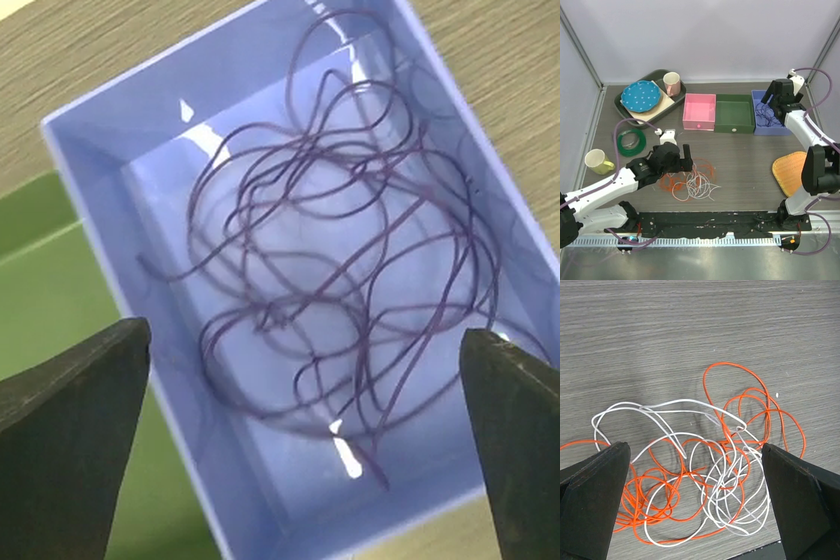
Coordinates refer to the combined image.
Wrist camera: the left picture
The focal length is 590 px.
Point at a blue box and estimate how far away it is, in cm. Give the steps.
Position in the image: (93, 205)
Edge pixels: (183, 43), (446, 507)
Size in pixels = √((446 − 183)² + (507 − 43)²) = 533 px
Real size ≈ 22.3 cm
Depth = focal length × real size ÷ size in pixels = 590 × 22.3 ÷ 533 = 24.7 cm
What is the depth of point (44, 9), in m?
0.36
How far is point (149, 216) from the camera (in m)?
0.32
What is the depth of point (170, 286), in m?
0.32
